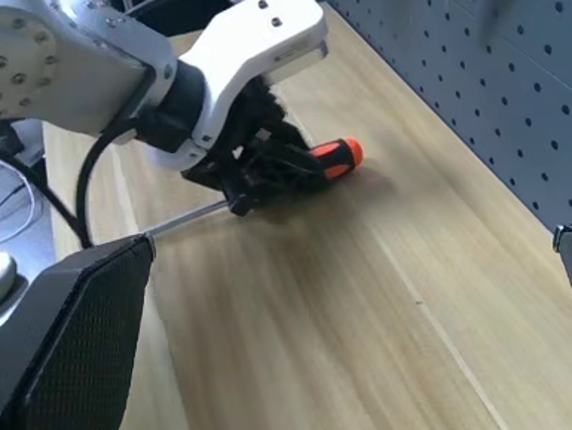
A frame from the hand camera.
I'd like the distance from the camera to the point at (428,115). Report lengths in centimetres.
43.6 cm
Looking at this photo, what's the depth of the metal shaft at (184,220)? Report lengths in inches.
15.3 in
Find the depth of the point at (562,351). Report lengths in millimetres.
299 mm
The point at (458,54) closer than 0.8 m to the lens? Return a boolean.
true
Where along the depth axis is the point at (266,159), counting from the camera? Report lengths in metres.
0.354 m
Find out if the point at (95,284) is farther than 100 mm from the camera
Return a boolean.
false
